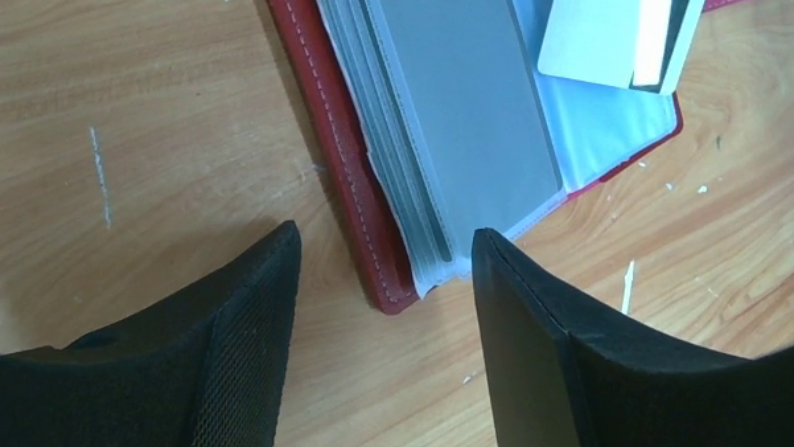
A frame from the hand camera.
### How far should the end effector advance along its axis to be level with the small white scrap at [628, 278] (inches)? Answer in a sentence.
Depth-wise, along the approach, the small white scrap at [628, 278] lies in front of the fingers by 1.3 in.

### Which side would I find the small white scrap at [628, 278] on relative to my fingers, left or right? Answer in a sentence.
To reach the small white scrap at [628, 278], the hand has to go right.

